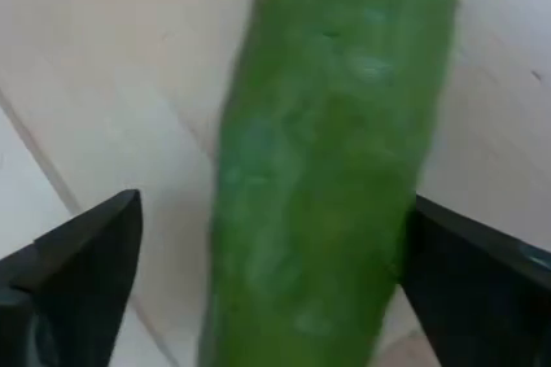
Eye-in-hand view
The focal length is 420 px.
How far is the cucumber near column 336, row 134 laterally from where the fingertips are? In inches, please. Right by 0.5 in
